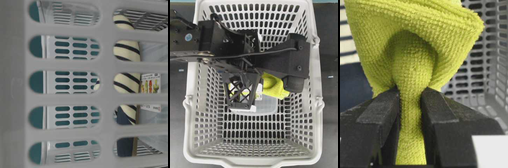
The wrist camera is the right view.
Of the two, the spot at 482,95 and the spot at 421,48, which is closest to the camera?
spot at 421,48
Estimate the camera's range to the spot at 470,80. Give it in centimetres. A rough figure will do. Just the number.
45
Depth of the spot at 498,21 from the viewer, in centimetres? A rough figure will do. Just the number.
40
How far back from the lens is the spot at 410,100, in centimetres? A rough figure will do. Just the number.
14
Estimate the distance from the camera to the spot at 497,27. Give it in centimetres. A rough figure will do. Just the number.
41
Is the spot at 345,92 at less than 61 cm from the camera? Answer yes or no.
Yes.
